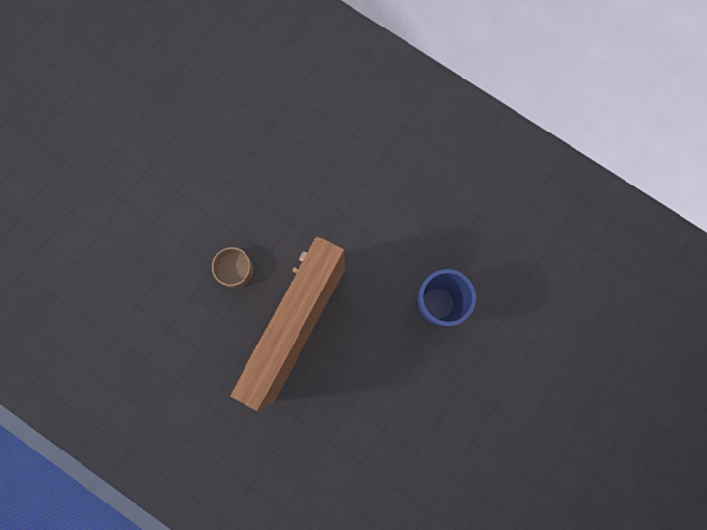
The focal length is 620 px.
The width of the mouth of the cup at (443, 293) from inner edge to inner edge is 1.9 inches.
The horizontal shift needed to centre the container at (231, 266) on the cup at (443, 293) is 9.0 inches.
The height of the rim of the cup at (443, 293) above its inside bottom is 2.7 inches.
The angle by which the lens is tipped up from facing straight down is 9 degrees.
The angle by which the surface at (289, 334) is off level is 0 degrees.
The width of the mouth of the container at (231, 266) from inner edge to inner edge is 1.5 inches.
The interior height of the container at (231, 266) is 0.8 inches.
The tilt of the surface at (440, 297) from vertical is 90 degrees.
